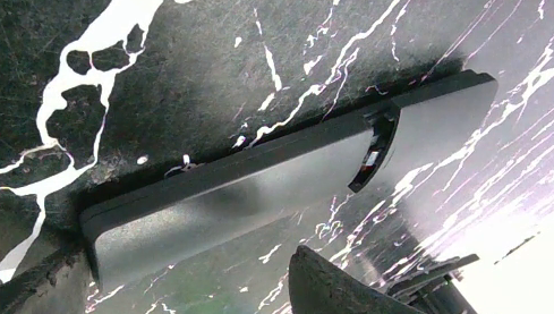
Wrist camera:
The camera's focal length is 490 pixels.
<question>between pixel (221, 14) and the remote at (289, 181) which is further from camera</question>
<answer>The remote at (289, 181) is further away.</answer>
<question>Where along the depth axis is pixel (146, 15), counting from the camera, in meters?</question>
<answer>Looks like 0.093 meters.</answer>
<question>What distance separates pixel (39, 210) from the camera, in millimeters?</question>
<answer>Close to 116 millimeters.</answer>
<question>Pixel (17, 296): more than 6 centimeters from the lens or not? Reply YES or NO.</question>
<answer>YES.</answer>
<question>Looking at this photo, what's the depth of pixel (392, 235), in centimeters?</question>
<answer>It's about 33.9 centimeters away.</answer>
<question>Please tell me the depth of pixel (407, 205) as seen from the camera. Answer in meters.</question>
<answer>It's 0.301 meters away.</answer>
